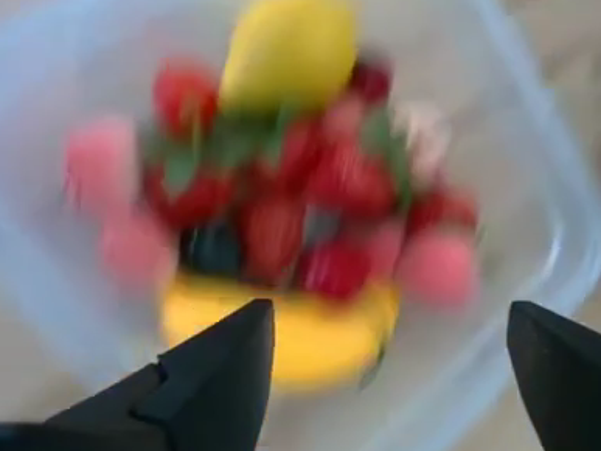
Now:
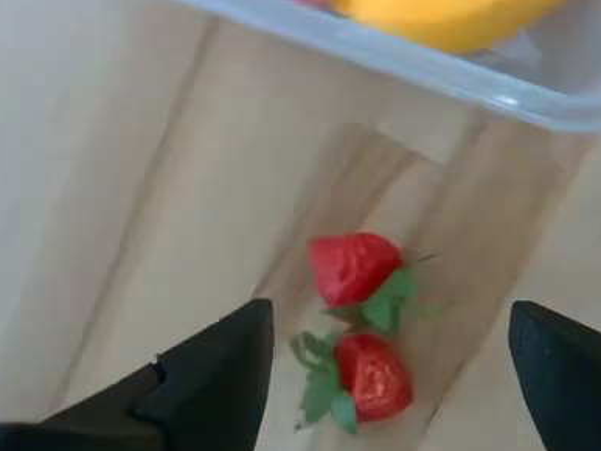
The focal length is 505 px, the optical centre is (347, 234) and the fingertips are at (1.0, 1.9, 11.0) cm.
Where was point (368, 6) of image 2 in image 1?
[175, 320]
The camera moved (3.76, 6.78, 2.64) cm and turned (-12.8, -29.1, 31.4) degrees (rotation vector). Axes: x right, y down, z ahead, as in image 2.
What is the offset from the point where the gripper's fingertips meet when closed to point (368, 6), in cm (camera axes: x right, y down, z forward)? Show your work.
Match in image 1: (175, 320)
Lens distortion: small
Corrected for the turn = (175, 320) rotated by (12.8, 29.1, -31.4) degrees = (465, 214)
Disparity in y = 214 - 6 = 208 px
Pixels from centre = 214 - 234 = -20 px
Depth = (focal length · move down - pixels from centre · move ahead) / disparity = (505 · 6.78 - (-20) · 2.64) / 208 = (3423.9 - (-52.8)) / 208 = 3476.7 / 208 = 16.7 cm
Right of the camera = (x - centre x) · depth / focal length = (368 - 347) · 16.7 / 505 = 0.7 cm
Down from the camera = (y - centre y) · depth / focal length = (6 - 234) · 16.7 / 505 = -7.5 cm
Offset = (right, down, depth) - fingertips = (0.7, -7.5, 16.7) - (1.0, 1.9, 11.0) = (-0.3, -9.4, 5.7) cm
Between the fingers? no
